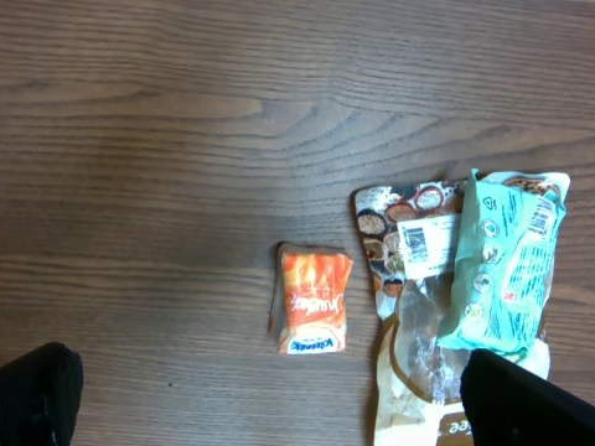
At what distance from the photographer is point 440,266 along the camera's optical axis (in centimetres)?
28.2

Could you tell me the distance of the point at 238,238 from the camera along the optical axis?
0.295 metres

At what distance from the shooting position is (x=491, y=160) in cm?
31.4

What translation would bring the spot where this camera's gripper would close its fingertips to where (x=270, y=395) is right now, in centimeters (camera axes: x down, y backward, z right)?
(10.2, -22.0, -1.3)

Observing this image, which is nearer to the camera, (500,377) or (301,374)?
(500,377)

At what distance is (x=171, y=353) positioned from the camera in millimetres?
300

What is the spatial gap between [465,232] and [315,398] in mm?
171

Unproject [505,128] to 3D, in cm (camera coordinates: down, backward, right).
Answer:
(-7.1, -31.2, 15.5)

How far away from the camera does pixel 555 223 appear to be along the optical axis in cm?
28.8

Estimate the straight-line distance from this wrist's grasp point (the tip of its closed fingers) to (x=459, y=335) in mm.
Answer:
197

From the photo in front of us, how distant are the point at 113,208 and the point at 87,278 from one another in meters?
0.055

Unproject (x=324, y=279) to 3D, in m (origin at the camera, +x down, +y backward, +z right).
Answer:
(0.038, -0.277, 0.017)

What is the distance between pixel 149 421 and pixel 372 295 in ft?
0.656

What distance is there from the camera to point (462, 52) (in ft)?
0.982

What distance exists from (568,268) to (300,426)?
249mm

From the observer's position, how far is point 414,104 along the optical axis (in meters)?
0.300

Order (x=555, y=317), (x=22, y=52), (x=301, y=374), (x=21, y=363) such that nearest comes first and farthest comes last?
(x=21, y=363), (x=22, y=52), (x=301, y=374), (x=555, y=317)

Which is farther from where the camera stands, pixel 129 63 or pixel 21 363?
pixel 129 63

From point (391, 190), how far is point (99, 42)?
0.224 m

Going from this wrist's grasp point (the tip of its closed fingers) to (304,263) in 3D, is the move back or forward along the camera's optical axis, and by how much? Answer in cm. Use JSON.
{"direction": "forward", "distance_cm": 18.0}

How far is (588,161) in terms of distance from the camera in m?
0.325

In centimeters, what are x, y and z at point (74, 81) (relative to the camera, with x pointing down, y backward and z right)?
(-9.7, -26.4, -15.3)

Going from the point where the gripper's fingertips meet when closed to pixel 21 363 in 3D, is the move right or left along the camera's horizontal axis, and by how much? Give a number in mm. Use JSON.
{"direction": "left", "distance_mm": 46}

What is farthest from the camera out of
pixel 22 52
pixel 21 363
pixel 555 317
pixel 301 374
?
pixel 555 317

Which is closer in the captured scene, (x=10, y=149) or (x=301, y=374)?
(x=10, y=149)

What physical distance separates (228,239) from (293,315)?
72 millimetres

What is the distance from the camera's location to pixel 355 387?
32.4cm
